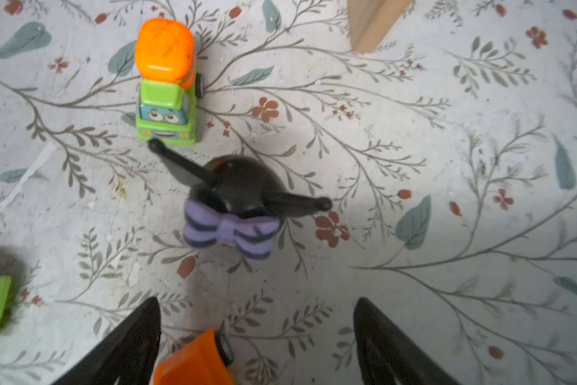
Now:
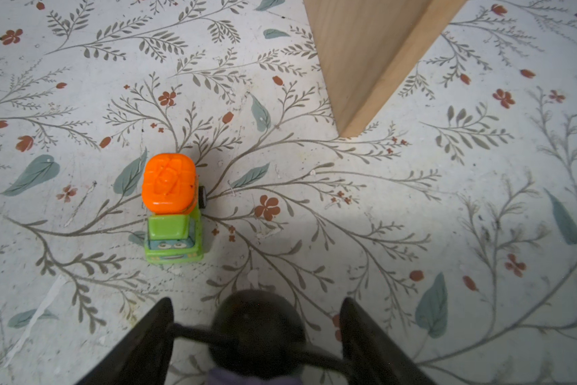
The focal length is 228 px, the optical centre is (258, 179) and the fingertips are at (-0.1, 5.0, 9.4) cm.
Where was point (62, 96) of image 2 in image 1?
out of view
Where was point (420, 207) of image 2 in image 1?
[422, 132]
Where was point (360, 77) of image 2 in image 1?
out of view
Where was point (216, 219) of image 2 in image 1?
[212, 112]
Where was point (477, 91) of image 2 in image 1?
[511, 25]
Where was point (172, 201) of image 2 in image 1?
[167, 67]
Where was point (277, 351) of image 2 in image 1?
[258, 196]
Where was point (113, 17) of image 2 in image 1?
out of view
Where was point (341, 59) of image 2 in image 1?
out of view
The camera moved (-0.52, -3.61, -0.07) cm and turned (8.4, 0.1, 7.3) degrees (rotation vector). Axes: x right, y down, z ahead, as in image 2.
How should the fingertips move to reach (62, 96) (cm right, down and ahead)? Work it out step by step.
Match in image 1: out of view, so can't triangulate
Depth ≈ 16.6 cm
Right of the camera ≈ -14.3 cm
Down from the camera ≈ -5.7 cm
From the fingertips = (right, down, depth) - fingertips = (-14.3, -5.7, 16.6) - (-0.1, 5.0, 9.4) = (-14.2, -10.7, 7.2) cm
Would closing now pinch that exact spot? no
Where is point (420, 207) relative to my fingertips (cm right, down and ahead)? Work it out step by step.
Match in image 1: (422, 132)
Lens distortion: small, but non-square pixels can throw off triangulation
Depth ≈ 14.7 cm
Right of the camera = (x - centre x) × depth / focal length = (420 - 258) × 14.7 / 228 = 10.4 cm
Down from the camera = (y - centre y) × depth / focal length = (207 - 179) × 14.7 / 228 = 1.8 cm
From the fingertips = (right, down, depth) - fingertips = (10.4, 1.8, 14.7) - (-0.1, 5.0, 9.4) = (10.5, -3.2, 5.3) cm
Would closing now pinch that exact spot? no
